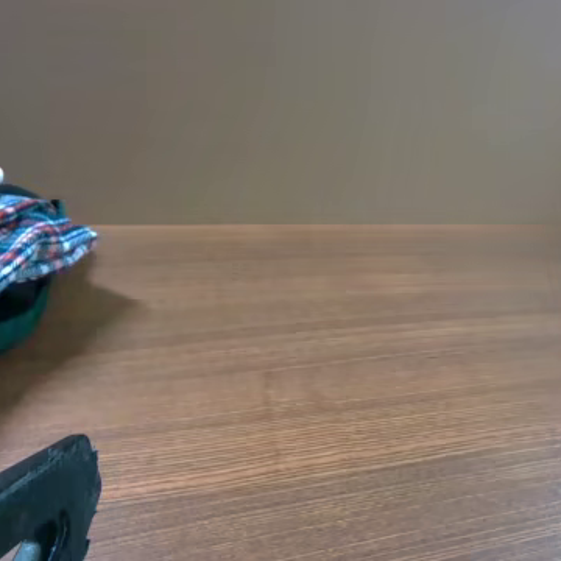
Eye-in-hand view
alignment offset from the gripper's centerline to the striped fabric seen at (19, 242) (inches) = 8.9 left, 2.2 down
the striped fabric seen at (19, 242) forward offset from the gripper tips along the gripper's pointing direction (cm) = 25.3
